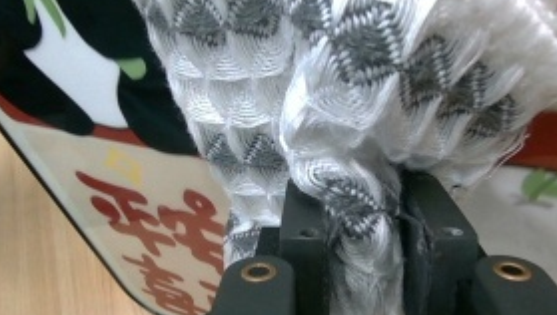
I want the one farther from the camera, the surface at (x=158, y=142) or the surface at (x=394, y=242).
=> surface at (x=158, y=142)
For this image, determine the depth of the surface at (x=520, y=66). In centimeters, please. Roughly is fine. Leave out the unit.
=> 7
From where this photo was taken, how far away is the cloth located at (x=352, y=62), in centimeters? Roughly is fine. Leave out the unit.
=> 7
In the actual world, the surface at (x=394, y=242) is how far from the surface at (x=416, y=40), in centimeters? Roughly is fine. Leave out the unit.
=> 4
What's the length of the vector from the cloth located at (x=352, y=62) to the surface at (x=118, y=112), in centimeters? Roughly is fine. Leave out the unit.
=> 11
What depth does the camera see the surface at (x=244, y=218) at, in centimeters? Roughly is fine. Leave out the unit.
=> 11
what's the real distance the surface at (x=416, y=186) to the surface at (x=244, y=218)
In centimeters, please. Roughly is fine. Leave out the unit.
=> 4
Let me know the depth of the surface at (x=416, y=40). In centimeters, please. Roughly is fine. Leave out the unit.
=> 6
